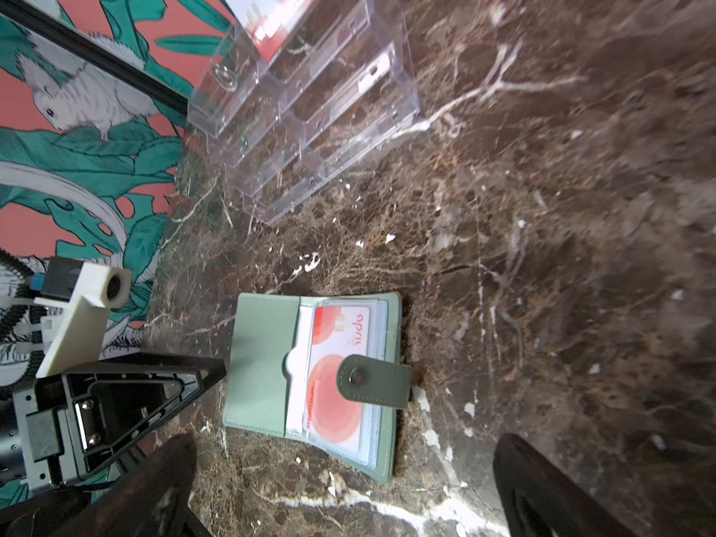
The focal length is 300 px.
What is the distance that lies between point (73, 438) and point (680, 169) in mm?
332

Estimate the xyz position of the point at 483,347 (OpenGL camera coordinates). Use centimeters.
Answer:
(6.4, -3.8, -15.8)

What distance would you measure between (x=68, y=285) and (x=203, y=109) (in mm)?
193

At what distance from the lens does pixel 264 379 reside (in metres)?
0.256

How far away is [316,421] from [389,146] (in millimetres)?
199

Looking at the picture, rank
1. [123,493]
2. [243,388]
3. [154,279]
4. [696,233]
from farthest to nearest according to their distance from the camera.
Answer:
[154,279] → [243,388] → [696,233] → [123,493]

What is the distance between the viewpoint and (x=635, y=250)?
0.423ft

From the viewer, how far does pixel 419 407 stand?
0.568 feet

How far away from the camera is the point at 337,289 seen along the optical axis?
0.241 metres

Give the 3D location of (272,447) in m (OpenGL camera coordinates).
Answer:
(-0.074, -0.145, -0.253)

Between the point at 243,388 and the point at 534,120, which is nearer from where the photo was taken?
the point at 534,120

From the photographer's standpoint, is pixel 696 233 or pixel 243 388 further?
pixel 243 388

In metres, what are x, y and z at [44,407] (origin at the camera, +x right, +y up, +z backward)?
(-0.194, -0.081, -0.173)

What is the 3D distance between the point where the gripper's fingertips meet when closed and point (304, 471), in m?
0.162

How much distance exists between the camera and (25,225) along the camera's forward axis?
53.1 centimetres

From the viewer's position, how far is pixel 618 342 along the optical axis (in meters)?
0.126

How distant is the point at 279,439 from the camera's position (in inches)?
9.82

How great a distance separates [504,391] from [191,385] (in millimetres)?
196

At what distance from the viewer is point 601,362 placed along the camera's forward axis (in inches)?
5.01

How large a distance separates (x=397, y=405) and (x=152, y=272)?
2.386ft

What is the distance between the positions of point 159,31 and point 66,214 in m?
0.395

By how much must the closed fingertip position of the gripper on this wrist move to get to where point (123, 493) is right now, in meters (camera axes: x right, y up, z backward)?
(-0.047, 0.006, 0.029)

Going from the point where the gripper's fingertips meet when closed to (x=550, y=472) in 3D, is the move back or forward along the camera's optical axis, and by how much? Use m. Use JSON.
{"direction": "back", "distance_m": 0.017}

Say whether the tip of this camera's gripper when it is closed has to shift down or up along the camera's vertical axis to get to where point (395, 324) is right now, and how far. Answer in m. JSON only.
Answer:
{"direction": "up", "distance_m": 0.021}

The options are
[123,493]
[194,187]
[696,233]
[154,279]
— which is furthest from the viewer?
[154,279]

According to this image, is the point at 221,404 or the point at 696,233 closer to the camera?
the point at 696,233

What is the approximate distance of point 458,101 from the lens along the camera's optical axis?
203 millimetres
